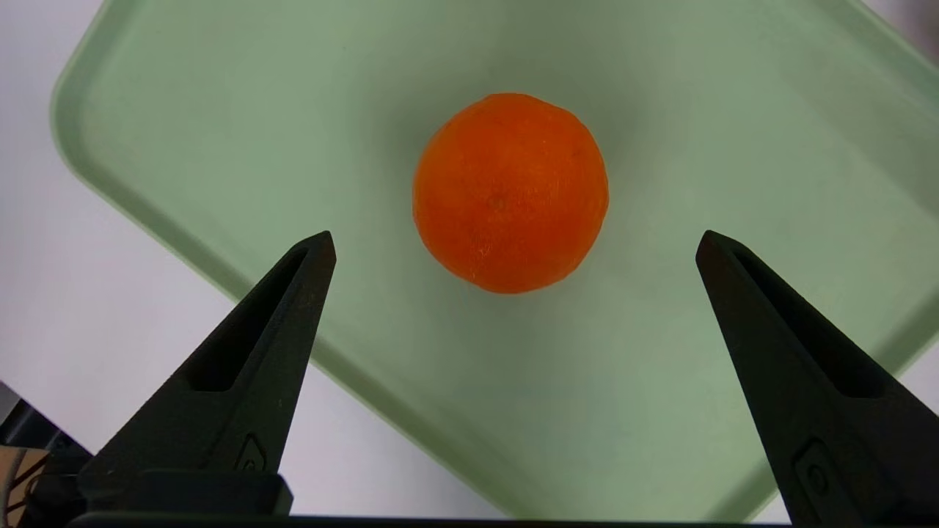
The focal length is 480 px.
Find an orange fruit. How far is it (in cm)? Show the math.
Pixel: (510, 192)
Endpoints: (473, 283), (548, 102)
Span in the image = √((548 − 473)² + (283 − 102)²) = 196 px
True span ≈ 6.7 cm
Depth = focal length × true span ÷ span in the image = 480 × 6.7 ÷ 196 = 16.4 cm
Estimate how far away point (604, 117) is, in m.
0.218
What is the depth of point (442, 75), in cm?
22.0
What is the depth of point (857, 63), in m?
0.206
